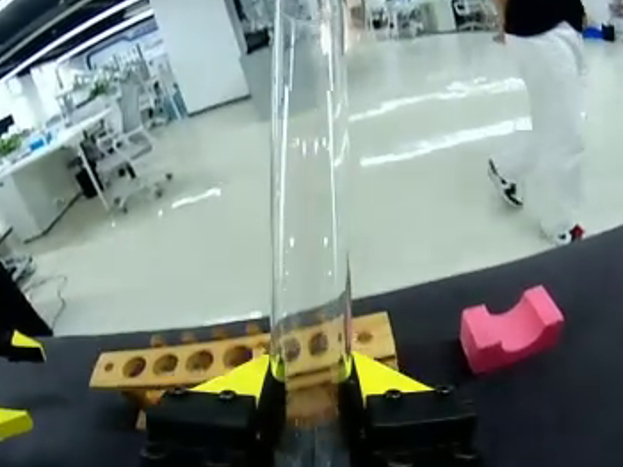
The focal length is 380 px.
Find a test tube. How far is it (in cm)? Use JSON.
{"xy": [312, 332], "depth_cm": 10.3}
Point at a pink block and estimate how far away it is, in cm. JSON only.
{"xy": [493, 339], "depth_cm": 25.5}
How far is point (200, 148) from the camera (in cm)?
361.7
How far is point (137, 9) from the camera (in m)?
4.892
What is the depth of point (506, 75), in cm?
339.2
